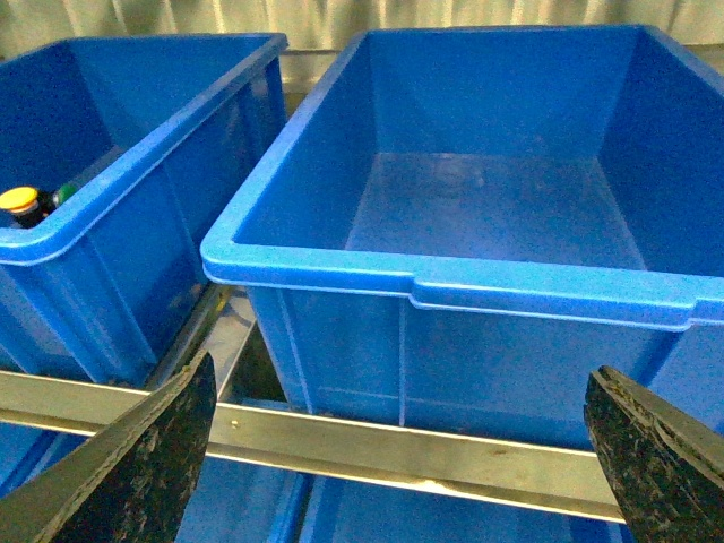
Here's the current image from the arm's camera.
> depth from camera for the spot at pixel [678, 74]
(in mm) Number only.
440
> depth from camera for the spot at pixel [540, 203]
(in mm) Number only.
570
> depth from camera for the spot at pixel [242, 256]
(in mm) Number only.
228
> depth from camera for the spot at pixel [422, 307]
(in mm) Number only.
211
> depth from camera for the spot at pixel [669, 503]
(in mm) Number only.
75
